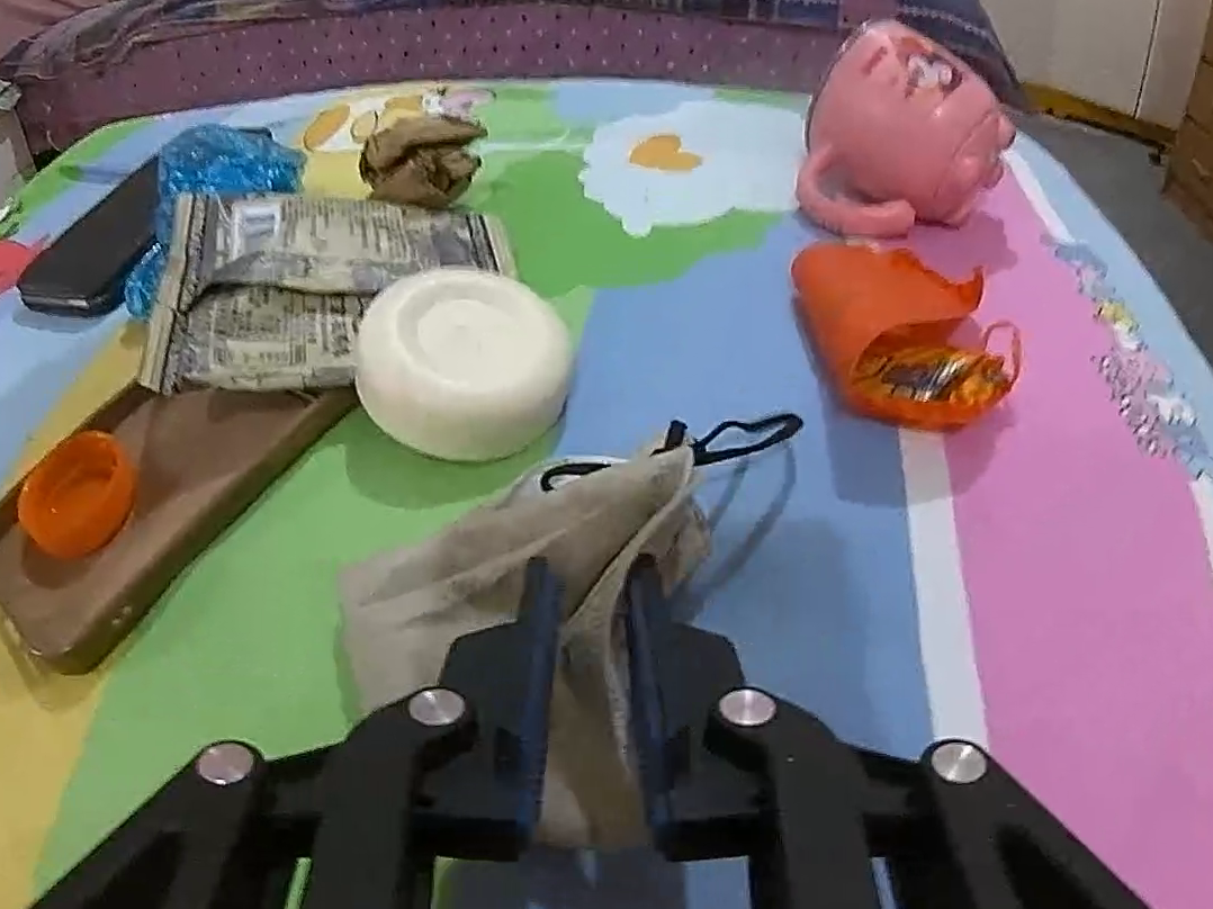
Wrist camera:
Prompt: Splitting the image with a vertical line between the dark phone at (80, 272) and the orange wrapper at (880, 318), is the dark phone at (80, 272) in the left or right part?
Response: left

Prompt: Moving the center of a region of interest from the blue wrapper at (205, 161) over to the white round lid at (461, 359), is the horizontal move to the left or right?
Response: right

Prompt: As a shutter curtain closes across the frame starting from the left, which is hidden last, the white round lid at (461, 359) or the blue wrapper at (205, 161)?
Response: the white round lid

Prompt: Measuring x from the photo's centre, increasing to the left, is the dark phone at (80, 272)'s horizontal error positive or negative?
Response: positive

